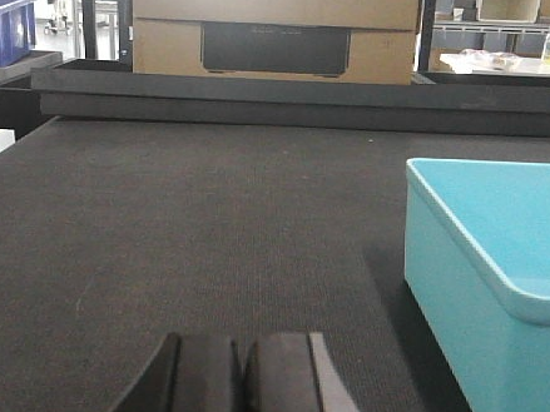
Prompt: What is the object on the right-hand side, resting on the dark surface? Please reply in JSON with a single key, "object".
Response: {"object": "light blue open bin"}

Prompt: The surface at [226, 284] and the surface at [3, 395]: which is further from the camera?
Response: The surface at [226, 284]

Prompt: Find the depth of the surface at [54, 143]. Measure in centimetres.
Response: ~87.7 centimetres

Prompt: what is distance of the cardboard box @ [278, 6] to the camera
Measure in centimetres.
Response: ~101.0 centimetres

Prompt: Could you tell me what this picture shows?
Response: A gripper points across a dark, mostly empty surface with a light blue open bin on the right, a brown cardboard box beyond the far edge, and shelves in the background.

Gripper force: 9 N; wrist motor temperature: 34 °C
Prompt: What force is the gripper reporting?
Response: 9 N

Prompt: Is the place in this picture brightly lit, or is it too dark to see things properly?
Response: Well lit

